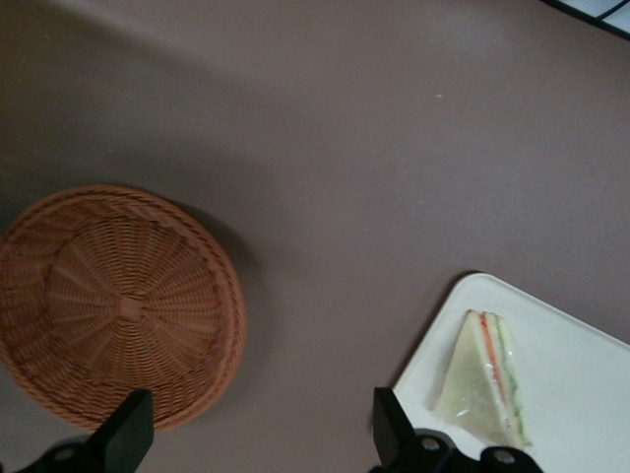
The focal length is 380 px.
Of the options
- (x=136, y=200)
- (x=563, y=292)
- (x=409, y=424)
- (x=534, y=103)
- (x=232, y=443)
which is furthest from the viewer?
(x=232, y=443)

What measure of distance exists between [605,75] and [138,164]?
53.7cm

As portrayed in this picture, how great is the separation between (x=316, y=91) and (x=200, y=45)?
13.9 cm

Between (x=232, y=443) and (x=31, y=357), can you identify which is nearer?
(x=31, y=357)

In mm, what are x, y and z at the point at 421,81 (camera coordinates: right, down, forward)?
(116, -179, 425)

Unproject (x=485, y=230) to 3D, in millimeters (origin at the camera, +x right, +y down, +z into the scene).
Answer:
(200, -13, 453)

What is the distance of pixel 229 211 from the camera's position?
1.490 feet

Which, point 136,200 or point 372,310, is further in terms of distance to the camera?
point 372,310

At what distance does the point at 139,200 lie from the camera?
401 mm

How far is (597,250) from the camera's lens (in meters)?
0.454

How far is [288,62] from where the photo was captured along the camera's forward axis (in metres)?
0.425

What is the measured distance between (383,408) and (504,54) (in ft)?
1.419

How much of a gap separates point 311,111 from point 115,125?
22.8 centimetres

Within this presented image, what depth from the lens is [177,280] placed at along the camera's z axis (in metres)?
0.453

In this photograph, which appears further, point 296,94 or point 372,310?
point 372,310

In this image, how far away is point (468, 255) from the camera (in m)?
0.458

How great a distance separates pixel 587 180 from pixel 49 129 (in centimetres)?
62.8

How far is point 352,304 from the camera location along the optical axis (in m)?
0.472

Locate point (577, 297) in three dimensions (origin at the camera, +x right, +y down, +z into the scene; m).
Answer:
(0.318, 0.068, 0.464)

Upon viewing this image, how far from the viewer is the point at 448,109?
1.411 ft

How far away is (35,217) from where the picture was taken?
405 millimetres

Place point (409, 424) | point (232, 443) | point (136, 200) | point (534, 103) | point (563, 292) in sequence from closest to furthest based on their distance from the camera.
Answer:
point (409, 424), point (136, 200), point (534, 103), point (563, 292), point (232, 443)

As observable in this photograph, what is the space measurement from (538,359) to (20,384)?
0.622 metres
